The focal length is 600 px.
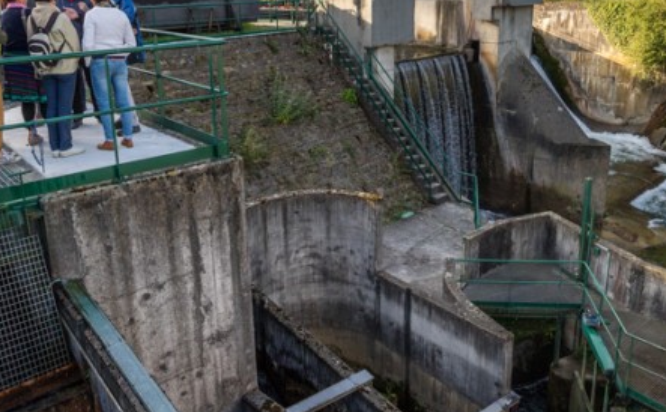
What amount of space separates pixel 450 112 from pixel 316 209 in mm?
8586

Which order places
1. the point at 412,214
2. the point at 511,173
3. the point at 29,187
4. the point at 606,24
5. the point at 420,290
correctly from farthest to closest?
the point at 606,24, the point at 511,173, the point at 412,214, the point at 420,290, the point at 29,187

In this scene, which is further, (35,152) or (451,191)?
(451,191)

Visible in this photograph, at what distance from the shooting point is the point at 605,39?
2711cm

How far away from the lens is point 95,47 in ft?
21.1

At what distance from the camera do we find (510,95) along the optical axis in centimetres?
1858

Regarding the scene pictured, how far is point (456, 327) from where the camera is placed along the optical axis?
9368 millimetres

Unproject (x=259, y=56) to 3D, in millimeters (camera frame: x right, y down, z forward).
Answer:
(-1844, -3789, 14740)

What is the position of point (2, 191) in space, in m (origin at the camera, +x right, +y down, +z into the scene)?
(-2.74, -0.13, 5.01)

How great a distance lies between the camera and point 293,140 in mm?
14006

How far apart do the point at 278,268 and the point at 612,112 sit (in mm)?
22235

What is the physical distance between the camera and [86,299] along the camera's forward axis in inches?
202

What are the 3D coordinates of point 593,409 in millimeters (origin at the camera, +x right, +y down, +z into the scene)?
(4004, 3094, 9397)

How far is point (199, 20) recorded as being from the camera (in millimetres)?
16850

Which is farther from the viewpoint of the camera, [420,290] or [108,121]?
[420,290]

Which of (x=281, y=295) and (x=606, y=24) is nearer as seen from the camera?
(x=281, y=295)

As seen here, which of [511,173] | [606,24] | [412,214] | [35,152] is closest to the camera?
[35,152]

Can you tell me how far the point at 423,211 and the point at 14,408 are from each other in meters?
10.3

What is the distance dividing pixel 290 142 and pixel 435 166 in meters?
3.79

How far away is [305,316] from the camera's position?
449 inches

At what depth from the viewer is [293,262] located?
36.0 feet

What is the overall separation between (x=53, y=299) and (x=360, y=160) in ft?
32.7

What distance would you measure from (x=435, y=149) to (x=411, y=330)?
303 inches
